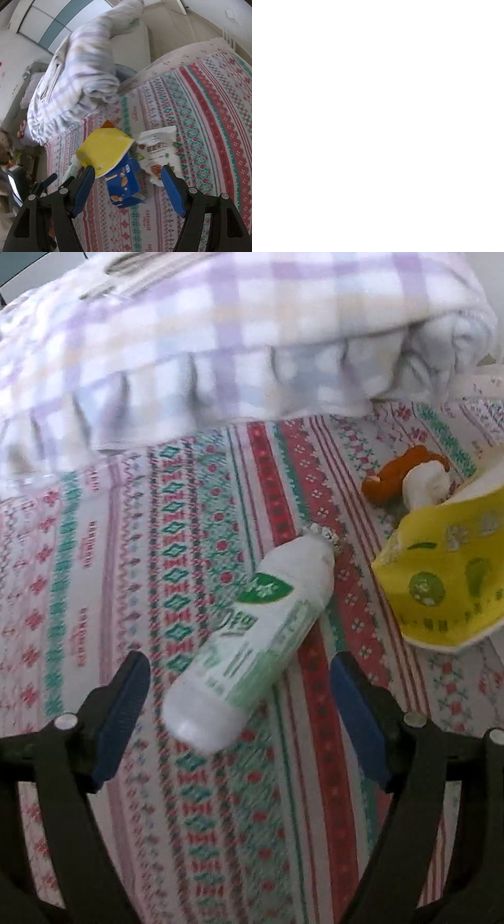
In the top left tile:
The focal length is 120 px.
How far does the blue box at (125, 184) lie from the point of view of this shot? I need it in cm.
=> About 17.8 centimeters.
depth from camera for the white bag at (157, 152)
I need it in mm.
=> About 182 millimeters.
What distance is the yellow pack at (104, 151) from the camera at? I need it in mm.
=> About 196 millimeters.
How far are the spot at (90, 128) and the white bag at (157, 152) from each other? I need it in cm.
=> About 21.8 centimeters.
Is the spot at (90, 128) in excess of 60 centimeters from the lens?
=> No.
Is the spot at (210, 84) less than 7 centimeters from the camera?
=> No.
